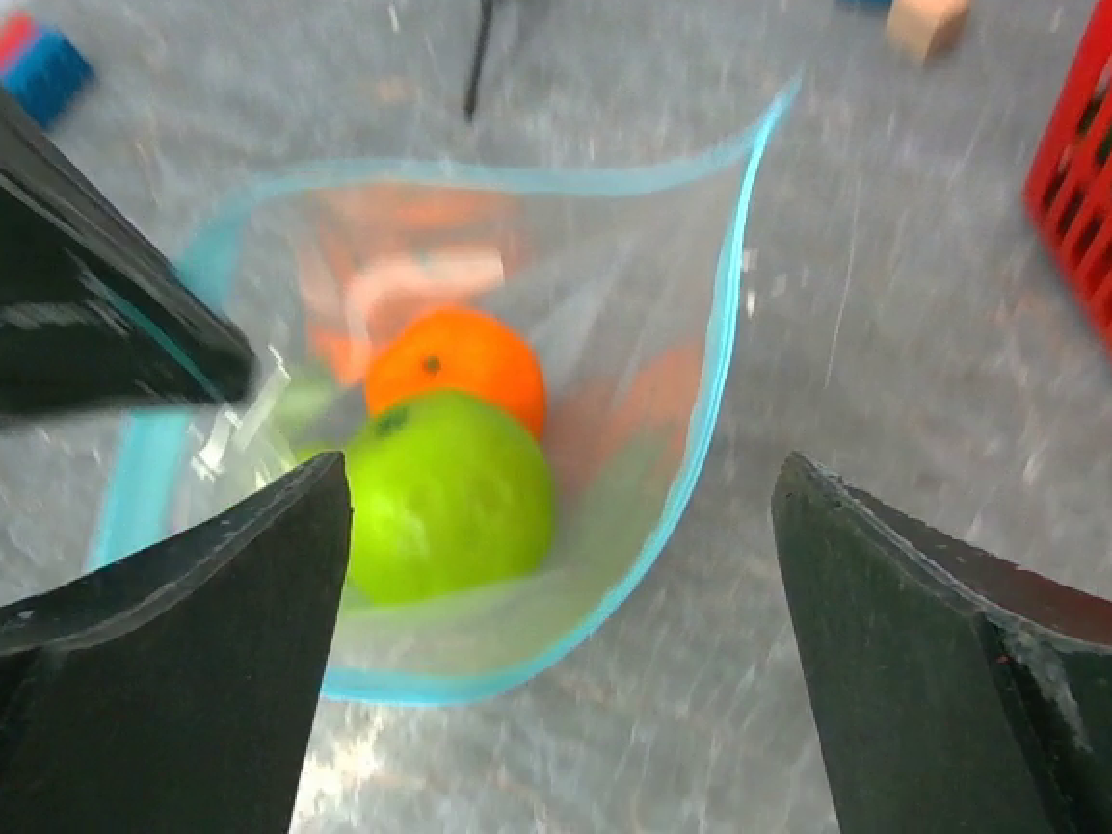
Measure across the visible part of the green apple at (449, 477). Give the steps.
Physical span ≈ 6.9 cm
Edge pixels: (447, 391), (453, 591)
Span in the image = sqrt((453 - 447)^2 + (591 - 391)^2) = 200 px
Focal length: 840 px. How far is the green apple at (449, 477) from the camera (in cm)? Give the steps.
Depth = focal length * physical span / span in the image = 840 * 6.9 / 200 = 29.0 cm
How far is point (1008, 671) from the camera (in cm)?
7.0
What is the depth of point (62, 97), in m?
0.501
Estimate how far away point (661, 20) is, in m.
0.487
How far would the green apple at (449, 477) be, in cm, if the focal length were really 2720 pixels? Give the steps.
Depth = focal length * physical span / span in the image = 2720 * 6.9 / 200 = 93.8 cm
